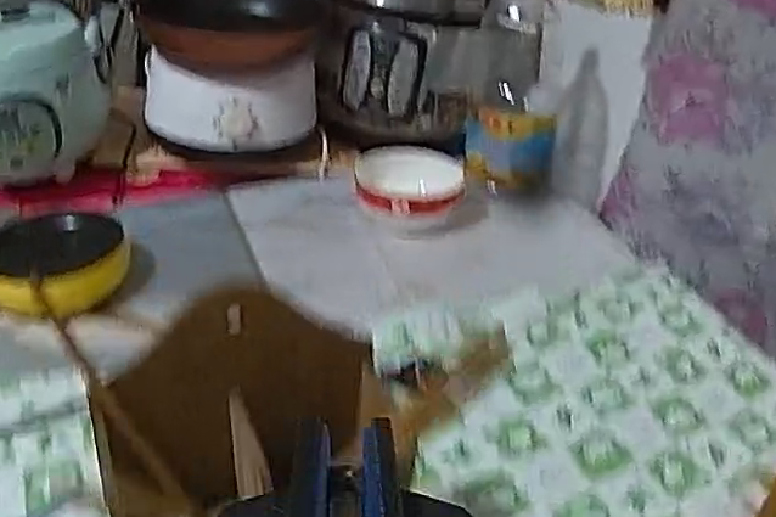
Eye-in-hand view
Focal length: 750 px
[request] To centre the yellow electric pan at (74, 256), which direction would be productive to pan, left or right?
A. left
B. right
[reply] A. left
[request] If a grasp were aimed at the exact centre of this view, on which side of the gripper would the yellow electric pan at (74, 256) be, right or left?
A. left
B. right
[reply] A. left
